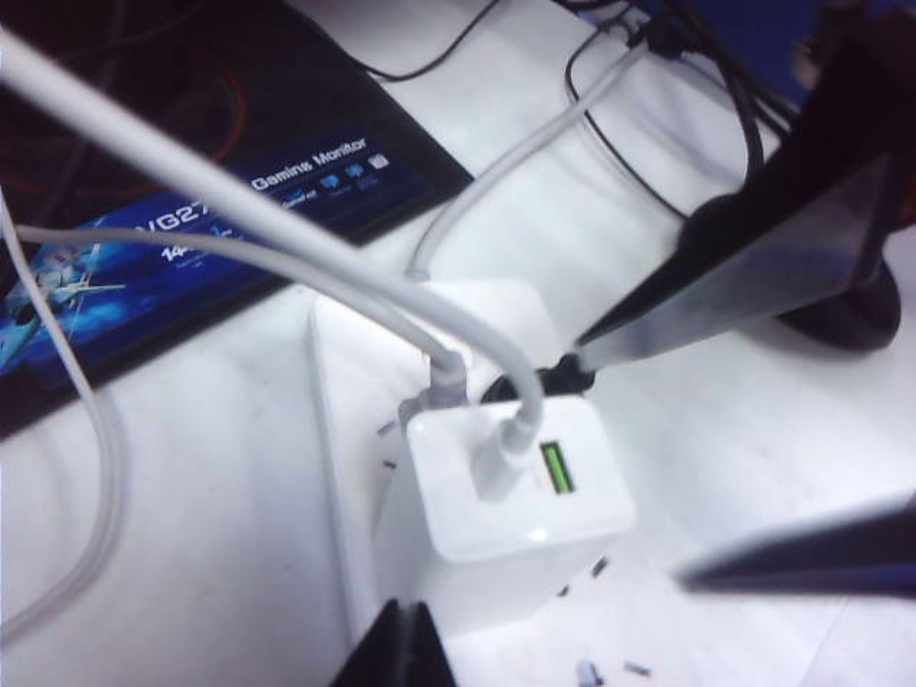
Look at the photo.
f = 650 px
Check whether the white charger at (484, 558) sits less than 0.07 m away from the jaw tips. Yep
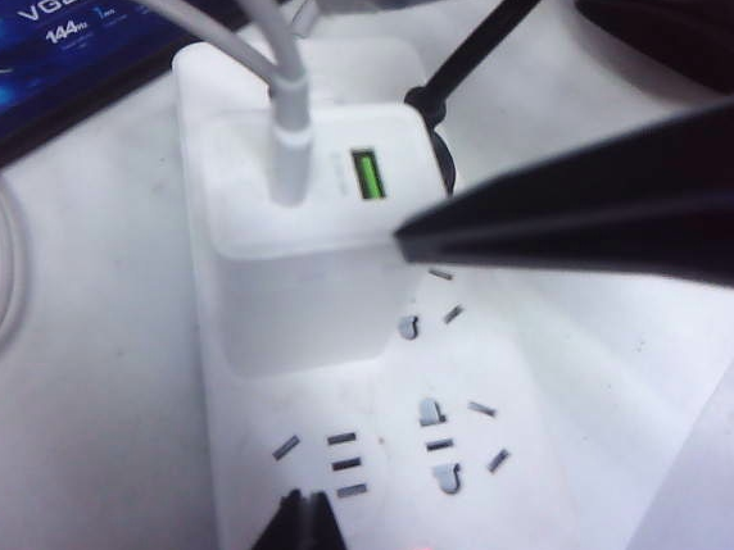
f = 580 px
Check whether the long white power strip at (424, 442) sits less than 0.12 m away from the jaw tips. Yep
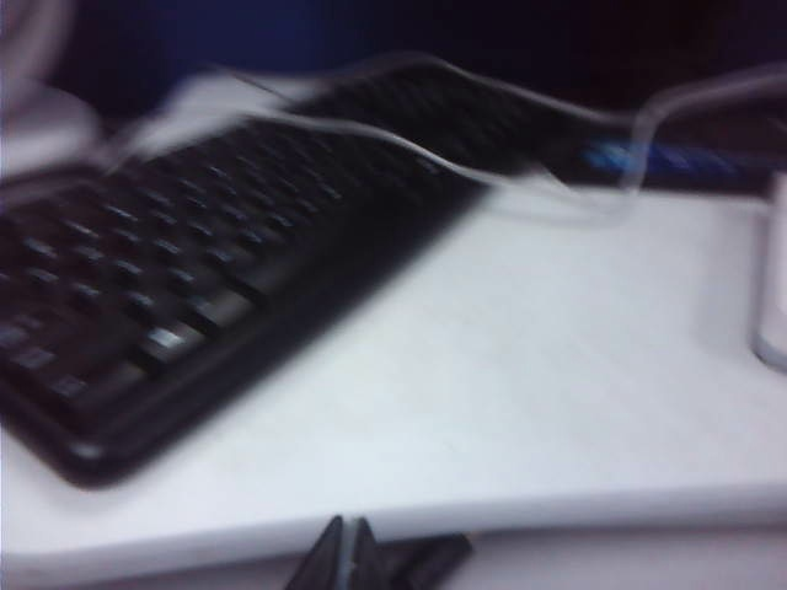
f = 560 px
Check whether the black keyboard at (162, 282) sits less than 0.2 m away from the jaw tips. Yep
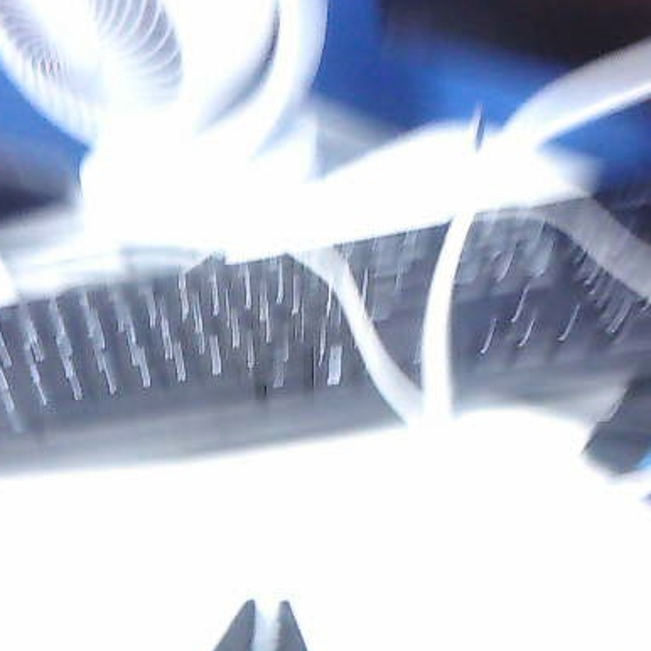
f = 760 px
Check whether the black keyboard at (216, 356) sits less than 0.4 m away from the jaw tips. Yep
